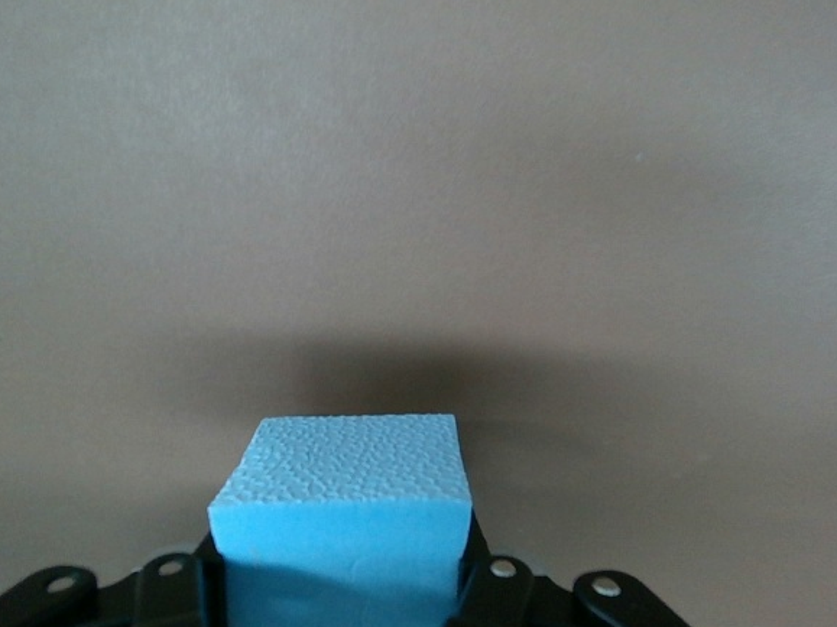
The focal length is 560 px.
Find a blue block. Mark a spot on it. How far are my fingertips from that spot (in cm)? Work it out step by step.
Where the fingertips would meet: at (352, 517), depth ≈ 16.4 cm
Blue block: at (340, 522), depth ≈ 12.5 cm
Forward = object depth − fingertip depth = 12.5 − 16.4 = -3.9 cm
Right of the fingertips ≈ 0.0 cm
Down from the fingertips ≈ -1.4 cm
Distance = √(forward² + right² + down²) = √((-3.9)² + 0.0² + (-1.4)²) = 4.1 cm
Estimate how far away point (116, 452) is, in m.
0.18
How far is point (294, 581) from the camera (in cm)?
12.8
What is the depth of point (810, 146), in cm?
18.7
